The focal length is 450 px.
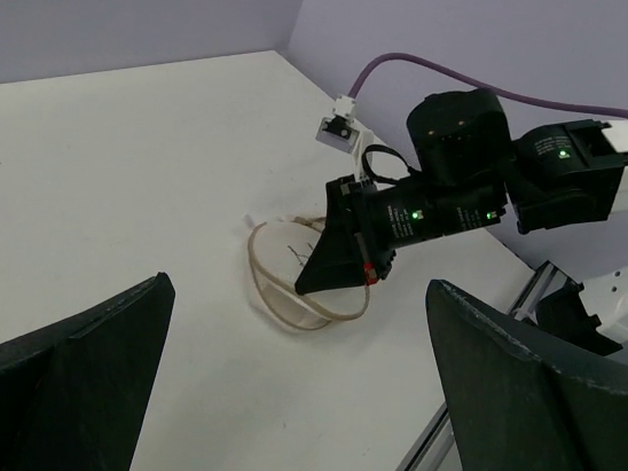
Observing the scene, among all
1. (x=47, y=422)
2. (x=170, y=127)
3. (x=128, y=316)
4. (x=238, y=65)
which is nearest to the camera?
(x=47, y=422)

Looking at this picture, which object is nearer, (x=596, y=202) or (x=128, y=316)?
(x=128, y=316)

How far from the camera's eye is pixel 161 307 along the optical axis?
5.51 inches

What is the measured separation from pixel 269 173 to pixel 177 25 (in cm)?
31.0

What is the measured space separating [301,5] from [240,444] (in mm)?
865

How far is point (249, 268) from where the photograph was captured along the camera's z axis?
0.562m

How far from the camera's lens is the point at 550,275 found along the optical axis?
798mm

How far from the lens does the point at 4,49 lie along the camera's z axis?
22.86 inches

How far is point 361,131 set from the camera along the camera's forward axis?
411 millimetres

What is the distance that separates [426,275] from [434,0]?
484 millimetres

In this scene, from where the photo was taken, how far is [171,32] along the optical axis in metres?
0.752

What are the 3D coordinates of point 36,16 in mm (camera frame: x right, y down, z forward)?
(-363, -286, 580)

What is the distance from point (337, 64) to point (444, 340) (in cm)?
90.9

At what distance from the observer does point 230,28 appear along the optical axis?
84.3cm

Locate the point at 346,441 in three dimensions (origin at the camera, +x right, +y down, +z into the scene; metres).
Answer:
(0.034, 0.214, 0.463)

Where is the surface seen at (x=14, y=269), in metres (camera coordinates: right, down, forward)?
(-0.302, 0.035, 0.449)

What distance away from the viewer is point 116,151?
0.606m

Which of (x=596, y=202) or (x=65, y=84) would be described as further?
(x=65, y=84)

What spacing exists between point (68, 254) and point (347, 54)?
68.3 centimetres

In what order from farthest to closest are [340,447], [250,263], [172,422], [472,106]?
[250,263] → [340,447] → [172,422] → [472,106]

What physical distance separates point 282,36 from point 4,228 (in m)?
0.704

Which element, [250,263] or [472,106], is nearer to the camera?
[472,106]

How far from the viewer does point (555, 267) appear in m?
0.823
